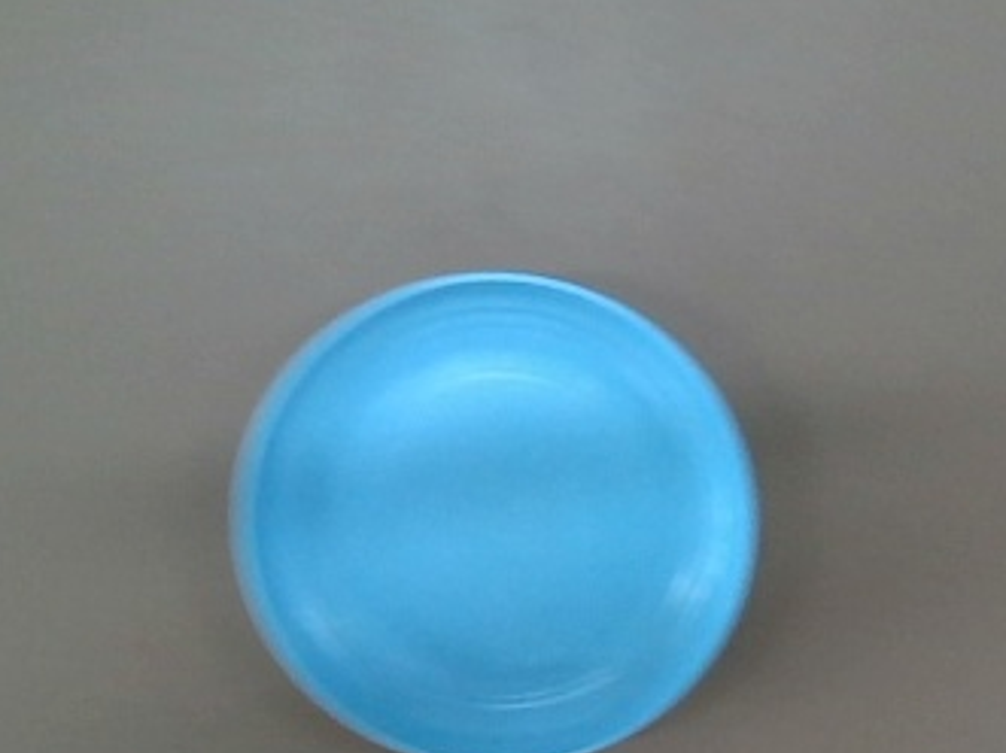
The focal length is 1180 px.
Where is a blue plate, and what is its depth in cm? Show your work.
Location: (496, 487)
Opposite edges: (232, 520), (755, 520)
Size in the image = 755 - 232 = 523 px
Real size ~ 19.9 cm
Depth = focal length * real size / size in the image = 1180 * 19.9 / 523 = 44.9 cm
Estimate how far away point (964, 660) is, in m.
0.503
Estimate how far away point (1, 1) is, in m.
0.424
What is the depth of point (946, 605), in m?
0.497
